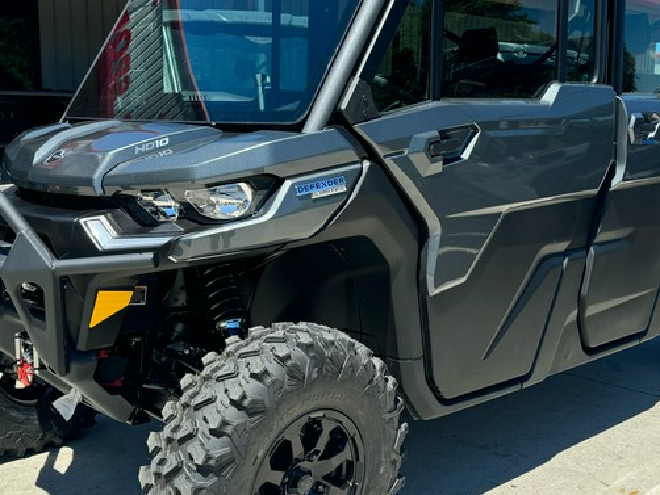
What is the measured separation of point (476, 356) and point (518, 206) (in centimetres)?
57

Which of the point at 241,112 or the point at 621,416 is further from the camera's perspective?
the point at 621,416

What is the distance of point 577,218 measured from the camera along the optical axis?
11.7 feet

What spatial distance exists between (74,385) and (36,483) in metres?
1.19

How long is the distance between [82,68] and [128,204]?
14.0 metres

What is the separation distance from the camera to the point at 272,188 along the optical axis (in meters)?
2.55

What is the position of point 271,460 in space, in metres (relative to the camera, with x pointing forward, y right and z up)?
(2.63, -0.18, -0.64)

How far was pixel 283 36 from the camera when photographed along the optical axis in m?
3.07

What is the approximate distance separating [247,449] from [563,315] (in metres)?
1.66

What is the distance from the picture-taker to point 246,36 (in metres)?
3.15

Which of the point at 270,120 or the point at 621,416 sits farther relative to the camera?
the point at 621,416

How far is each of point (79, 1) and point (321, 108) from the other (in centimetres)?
1405

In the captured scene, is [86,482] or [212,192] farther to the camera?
[86,482]

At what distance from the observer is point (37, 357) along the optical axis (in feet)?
9.44

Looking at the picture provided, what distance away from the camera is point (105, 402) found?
110 inches

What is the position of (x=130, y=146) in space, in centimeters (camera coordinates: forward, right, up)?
(264, -60, 31)

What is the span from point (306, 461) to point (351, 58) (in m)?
1.25

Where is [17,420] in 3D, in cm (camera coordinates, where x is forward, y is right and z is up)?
(376, -134, -75)

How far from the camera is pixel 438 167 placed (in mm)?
2925

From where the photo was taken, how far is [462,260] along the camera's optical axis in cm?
306

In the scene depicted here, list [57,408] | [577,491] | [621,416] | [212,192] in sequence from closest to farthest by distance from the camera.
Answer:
[212,192], [57,408], [577,491], [621,416]

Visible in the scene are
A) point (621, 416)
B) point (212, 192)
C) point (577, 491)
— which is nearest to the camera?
point (212, 192)

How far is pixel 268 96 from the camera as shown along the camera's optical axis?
290cm
